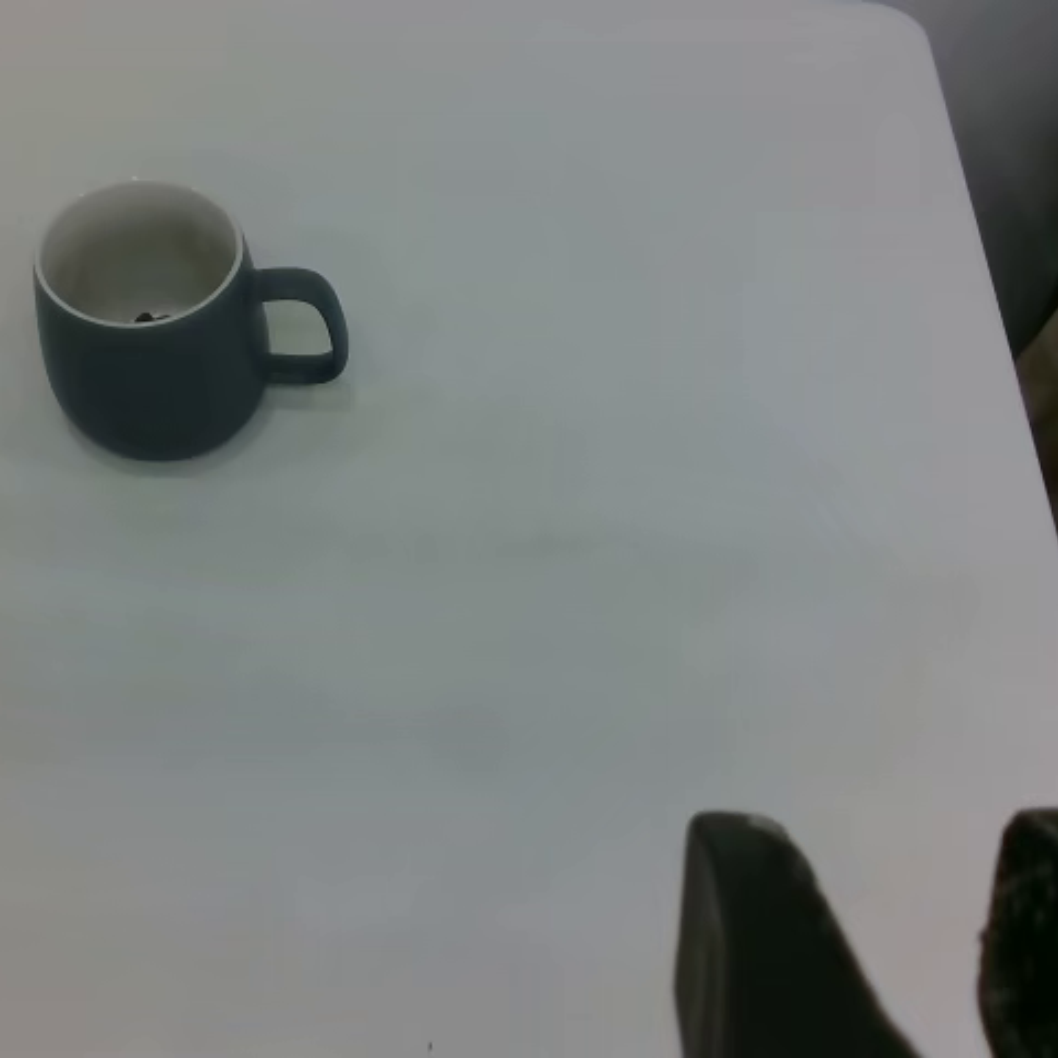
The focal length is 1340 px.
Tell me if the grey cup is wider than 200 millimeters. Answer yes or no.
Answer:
No.
